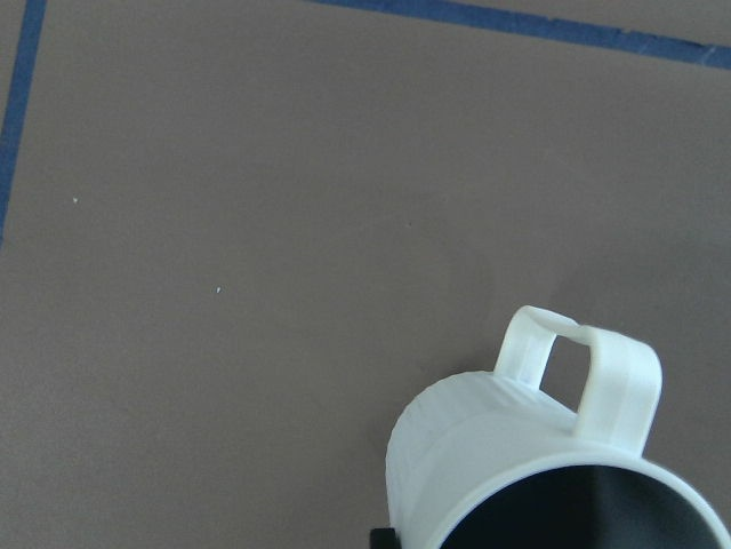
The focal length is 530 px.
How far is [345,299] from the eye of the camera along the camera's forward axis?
239mm

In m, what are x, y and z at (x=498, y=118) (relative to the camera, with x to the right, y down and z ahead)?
(0.059, -0.071, 0.236)

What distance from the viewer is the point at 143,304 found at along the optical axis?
0.245 meters

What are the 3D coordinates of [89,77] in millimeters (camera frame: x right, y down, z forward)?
(-129, -93, 247)

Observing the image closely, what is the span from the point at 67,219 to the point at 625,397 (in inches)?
9.61

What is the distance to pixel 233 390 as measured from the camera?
24.2 cm

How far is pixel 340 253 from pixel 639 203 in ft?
0.435

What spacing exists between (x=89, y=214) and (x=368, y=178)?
5.13 inches

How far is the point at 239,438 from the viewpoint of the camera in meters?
0.242

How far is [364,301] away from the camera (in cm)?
23.8

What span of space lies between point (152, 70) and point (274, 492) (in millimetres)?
201

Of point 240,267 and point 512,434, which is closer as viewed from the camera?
point 512,434

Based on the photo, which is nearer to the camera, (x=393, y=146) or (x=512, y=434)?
(x=512, y=434)

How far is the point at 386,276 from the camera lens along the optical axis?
238 mm

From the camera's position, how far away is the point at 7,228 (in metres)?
0.249

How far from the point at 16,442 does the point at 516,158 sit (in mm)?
265

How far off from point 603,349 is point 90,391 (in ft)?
0.723

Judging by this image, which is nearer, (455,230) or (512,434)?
(512,434)

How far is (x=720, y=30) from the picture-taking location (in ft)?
0.755

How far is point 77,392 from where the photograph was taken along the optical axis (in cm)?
24.7

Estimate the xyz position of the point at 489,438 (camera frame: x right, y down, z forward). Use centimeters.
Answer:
(3.8, 5.0, 16.6)
